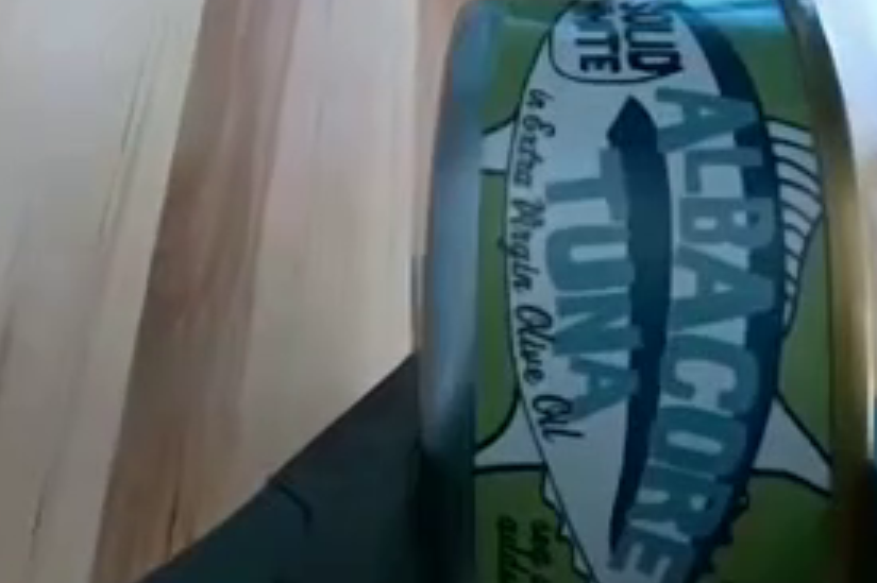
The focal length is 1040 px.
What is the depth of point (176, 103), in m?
0.18
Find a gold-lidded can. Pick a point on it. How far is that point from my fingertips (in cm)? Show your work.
Where the fingertips would meet: pixel (625, 395), depth ≈ 10.9 cm
Gold-lidded can: pixel (642, 285), depth ≈ 7.6 cm
Forward = object depth - fingertip depth = 7.6 - 10.9 = -3.3 cm
Right of the fingertips ≈ -0.2 cm
Down from the fingertips ≈ -1.4 cm
Distance = √(forward² + right² + down²) = √((-3.3)² + (-0.2)² + (-1.4)²) = 3.6 cm
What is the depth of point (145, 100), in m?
0.18
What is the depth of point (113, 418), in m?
0.14
